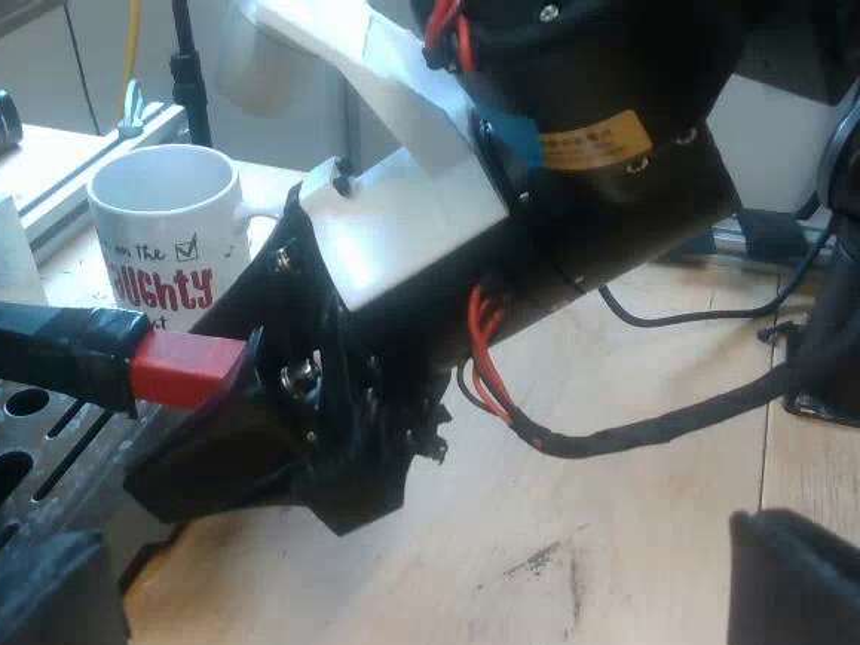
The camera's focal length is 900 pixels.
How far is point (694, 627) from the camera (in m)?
0.38
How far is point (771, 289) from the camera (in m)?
0.57
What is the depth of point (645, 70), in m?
0.19
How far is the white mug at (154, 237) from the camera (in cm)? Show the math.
Real size ≈ 9.6 cm
Opposite edges: (111, 284), (228, 159)
Size in pixels = sqrt((228 - 111)^2 + (284 - 159)^2) = 171 px
Distance = focal length * real size / size in pixels = 900 * 9.6 / 171 = 50.5 cm
